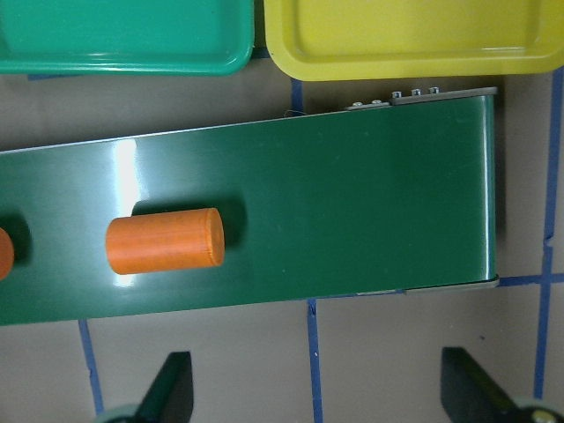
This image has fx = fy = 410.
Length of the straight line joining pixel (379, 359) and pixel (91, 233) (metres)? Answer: 0.313
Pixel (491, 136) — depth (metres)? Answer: 0.316
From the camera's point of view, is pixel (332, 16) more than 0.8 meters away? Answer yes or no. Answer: No
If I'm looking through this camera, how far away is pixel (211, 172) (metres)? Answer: 0.328
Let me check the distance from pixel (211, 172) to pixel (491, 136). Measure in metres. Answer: 0.222
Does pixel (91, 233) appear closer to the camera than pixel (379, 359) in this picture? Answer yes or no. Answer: Yes
